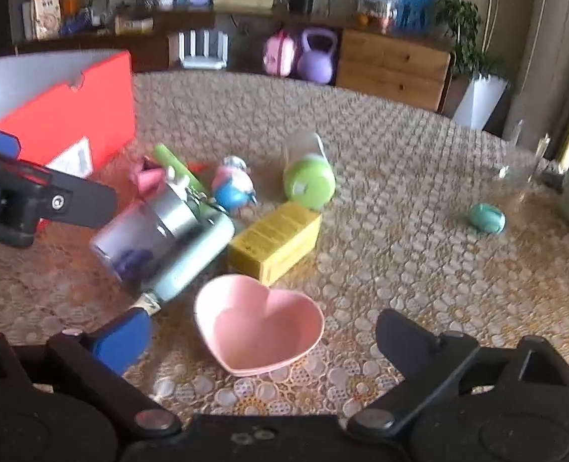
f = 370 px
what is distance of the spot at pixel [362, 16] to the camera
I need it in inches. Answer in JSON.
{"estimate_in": 61.4}
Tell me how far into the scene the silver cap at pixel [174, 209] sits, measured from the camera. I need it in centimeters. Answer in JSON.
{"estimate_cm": 23.7}
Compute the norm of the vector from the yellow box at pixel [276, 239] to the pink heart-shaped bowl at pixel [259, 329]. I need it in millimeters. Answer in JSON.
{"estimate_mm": 63}
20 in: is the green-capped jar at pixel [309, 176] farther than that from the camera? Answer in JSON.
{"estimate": false}
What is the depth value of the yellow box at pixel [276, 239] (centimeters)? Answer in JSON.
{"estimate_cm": 25.8}
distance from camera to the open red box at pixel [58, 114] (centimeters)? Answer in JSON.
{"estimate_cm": 27.1}
